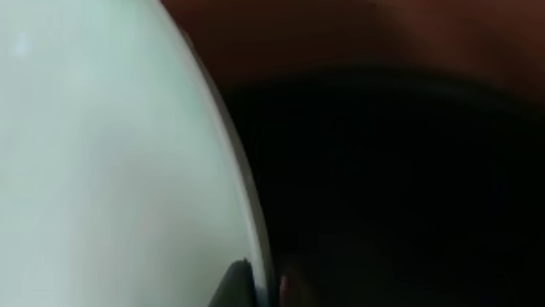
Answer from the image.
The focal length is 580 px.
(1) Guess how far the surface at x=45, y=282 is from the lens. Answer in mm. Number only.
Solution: 134
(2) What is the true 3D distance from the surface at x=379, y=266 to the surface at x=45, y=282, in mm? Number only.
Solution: 171
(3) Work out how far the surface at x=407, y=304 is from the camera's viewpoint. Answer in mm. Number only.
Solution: 266
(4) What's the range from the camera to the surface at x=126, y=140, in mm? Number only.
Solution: 120
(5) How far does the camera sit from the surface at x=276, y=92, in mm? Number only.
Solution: 302
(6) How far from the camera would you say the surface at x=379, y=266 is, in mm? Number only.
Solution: 272
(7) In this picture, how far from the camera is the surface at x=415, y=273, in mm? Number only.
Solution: 269
